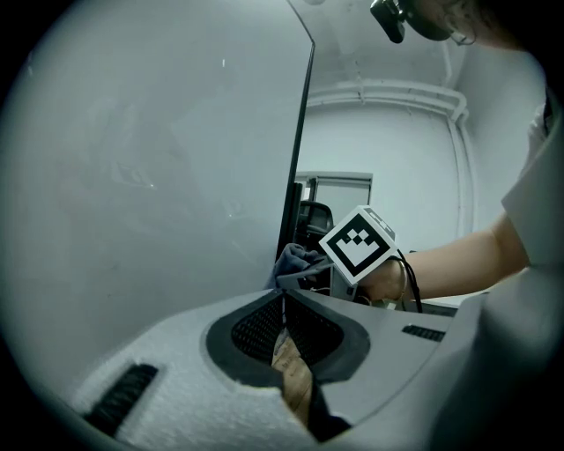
[INFO] nearer to lens (the point at (160, 175) / the point at (208, 203)): the point at (160, 175)
[INFO] estimated depth of the point at (232, 193): 0.161 m
[INFO] the point at (224, 213) range from camera: 0.157 m
[INFO] depth to the point at (214, 170): 0.134 m
[INFO] the point at (366, 256) depth value: 0.134 m
[INFO] the point at (389, 134) z-depth: 1.185 m
